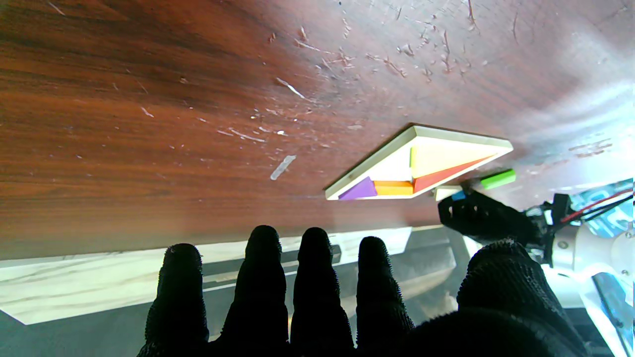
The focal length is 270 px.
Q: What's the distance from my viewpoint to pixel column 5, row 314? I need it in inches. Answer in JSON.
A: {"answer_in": 15.3}
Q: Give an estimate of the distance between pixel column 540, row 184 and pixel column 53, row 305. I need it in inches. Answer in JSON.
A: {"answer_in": 36.5}
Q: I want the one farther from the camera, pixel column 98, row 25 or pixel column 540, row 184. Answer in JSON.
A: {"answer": "pixel column 540, row 184"}
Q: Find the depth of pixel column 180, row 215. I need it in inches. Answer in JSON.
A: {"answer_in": 14.0}
